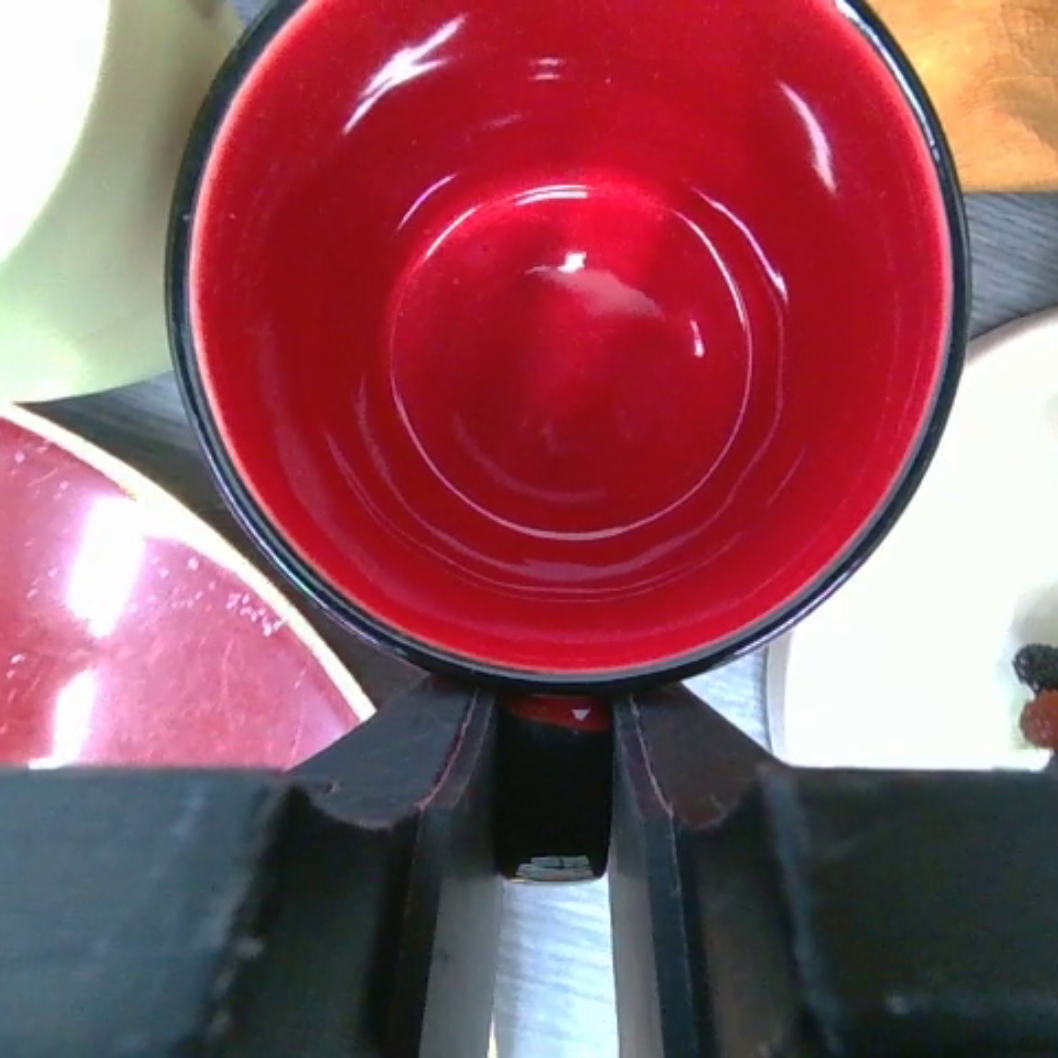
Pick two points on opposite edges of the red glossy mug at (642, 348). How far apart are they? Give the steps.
True size: about 9.0 cm
Edges: (175, 348), (962, 348)
Size in pixels = 962 - 175 = 787 px
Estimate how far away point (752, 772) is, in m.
0.080
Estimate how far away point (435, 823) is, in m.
0.061
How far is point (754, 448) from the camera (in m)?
0.130
